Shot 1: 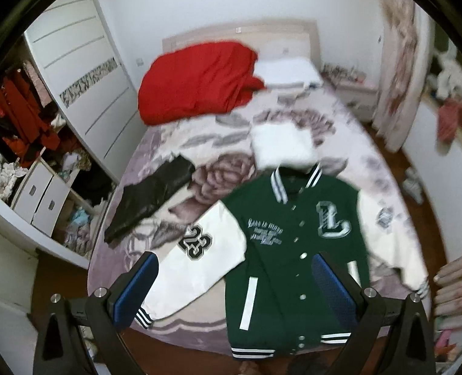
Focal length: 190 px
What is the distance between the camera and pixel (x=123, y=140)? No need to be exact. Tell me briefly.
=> The depth is 157 cm.
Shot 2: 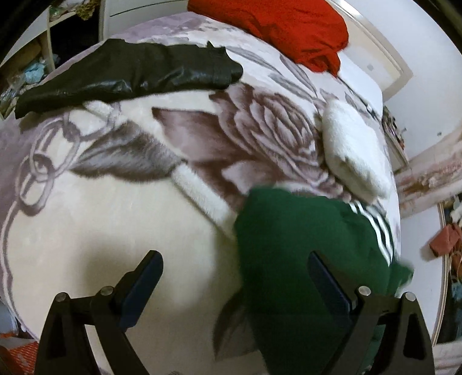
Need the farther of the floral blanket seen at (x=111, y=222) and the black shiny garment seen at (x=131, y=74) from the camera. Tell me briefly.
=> Probably the black shiny garment.
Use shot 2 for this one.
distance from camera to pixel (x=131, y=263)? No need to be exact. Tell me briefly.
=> Estimated at 19 cm.
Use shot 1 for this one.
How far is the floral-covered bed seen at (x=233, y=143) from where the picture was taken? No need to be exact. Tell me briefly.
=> Maybe 89 cm.
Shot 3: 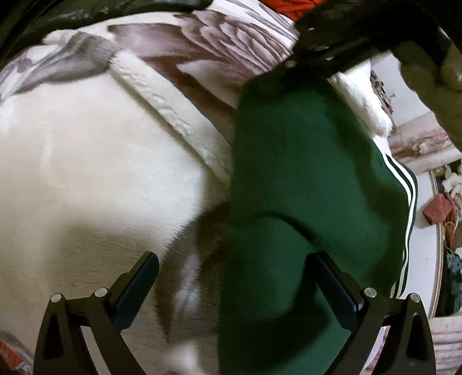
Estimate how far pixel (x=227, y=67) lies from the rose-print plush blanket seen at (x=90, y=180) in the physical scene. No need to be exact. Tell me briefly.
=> About 21 cm apart.
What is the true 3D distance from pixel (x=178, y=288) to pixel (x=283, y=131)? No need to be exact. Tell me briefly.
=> It's about 14 cm.
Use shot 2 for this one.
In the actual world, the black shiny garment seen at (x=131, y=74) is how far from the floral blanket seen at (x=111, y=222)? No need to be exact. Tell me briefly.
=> Roughly 28 cm in a straight line.
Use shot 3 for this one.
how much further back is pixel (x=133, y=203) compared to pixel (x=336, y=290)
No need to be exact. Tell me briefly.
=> Roughly 6 cm farther from the camera.
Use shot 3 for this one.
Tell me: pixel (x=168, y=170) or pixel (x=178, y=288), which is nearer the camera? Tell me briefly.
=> pixel (x=178, y=288)
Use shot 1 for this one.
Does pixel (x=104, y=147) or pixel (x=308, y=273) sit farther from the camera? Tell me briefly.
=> Pixel (x=104, y=147), I'd say.
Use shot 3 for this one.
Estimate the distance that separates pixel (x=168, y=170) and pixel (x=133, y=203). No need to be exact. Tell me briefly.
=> Just about 4 cm.
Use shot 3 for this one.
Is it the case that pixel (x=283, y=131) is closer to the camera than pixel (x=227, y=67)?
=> yes
